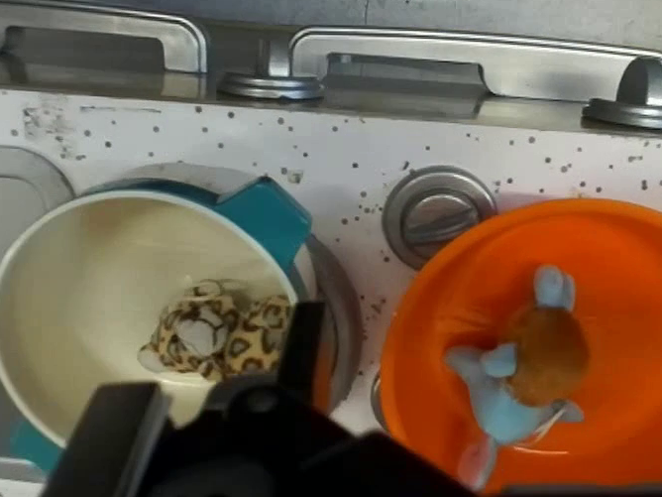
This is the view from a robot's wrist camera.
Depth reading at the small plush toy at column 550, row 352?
0.295 meters

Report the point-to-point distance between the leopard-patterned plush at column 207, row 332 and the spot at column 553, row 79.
0.265 meters

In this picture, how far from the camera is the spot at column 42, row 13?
0.475 meters

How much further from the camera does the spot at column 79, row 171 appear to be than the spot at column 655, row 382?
0.069 meters

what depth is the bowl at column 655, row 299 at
0.287 meters

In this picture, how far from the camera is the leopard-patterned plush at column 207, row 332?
0.319 meters

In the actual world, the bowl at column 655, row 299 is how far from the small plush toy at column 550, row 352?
0.048 meters

